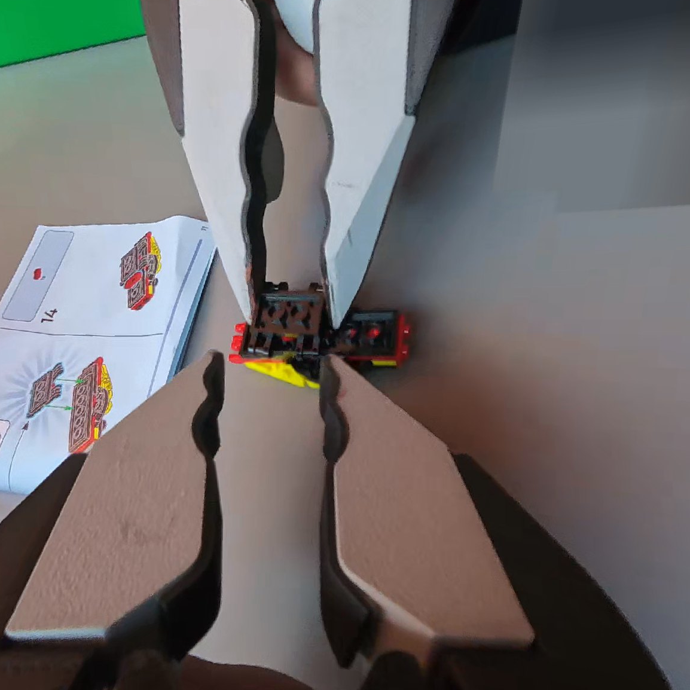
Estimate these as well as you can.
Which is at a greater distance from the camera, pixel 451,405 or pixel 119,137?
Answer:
pixel 119,137
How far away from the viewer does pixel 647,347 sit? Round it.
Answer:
17 centimetres
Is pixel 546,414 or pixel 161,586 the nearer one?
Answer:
pixel 161,586
